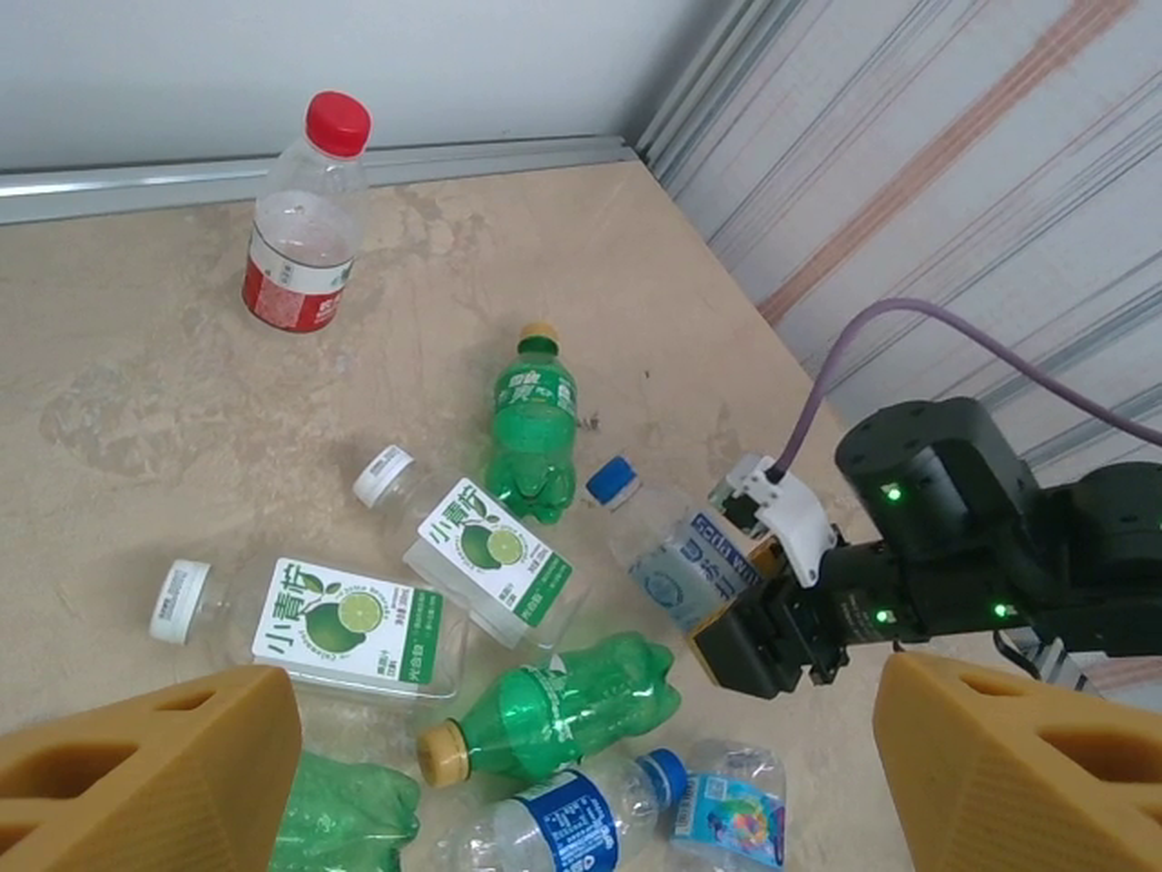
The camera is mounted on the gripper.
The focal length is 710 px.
(1) Answer right or left: where is the Pocari Sweat bottle at [676, 549] relative to the white cap at [187, 576] in the photo? Return JSON.
Solution: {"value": "right"}
(2) Answer right or left: where is the white cap at [187, 576] relative to the green bottle at [541, 718] in the photo? Return JSON.
Solution: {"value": "left"}
(3) Image-space vertical direction needed to move the white cap at [187, 576] onto the green bottle at [541, 718]: up or down? Return JSON.
Solution: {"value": "down"}
(4) Down or up in the picture: which way must the green bottle at [541, 718] go to end up at the Pocari Sweat bottle at [676, 549]? Return JSON.
Solution: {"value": "up"}
(5) width of the green bottle at [541, 718] less than 3 inches? Return JSON.
Solution: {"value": true}
